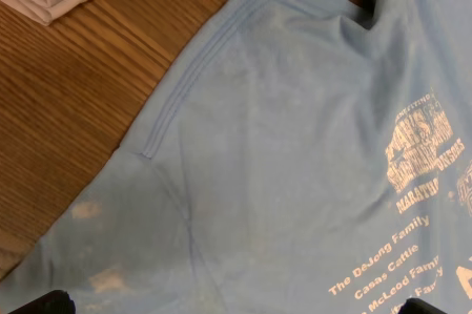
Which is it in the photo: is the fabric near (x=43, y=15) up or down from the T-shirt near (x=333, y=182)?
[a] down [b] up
b
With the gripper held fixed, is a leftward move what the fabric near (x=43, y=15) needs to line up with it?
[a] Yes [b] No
b
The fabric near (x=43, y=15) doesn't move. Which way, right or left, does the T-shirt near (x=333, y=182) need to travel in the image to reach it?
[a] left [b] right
a
